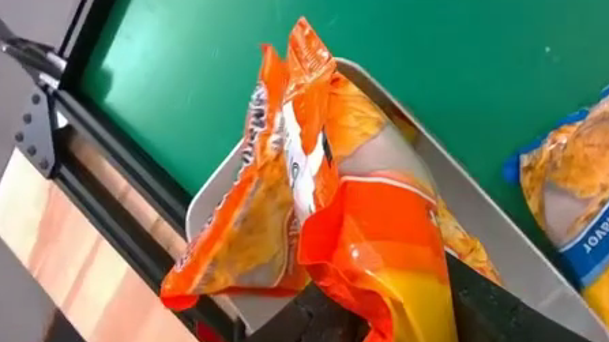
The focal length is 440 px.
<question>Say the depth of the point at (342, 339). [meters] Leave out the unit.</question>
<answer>0.062</answer>
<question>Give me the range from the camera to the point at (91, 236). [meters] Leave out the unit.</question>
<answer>0.422</answer>
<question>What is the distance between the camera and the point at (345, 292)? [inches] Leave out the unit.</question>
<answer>2.9</answer>
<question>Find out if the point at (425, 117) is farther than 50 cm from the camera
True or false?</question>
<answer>False.</answer>
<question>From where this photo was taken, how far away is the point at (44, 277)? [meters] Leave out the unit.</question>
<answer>0.462</answer>
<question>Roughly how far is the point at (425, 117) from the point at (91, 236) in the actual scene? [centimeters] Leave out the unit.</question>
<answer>32.1</answer>
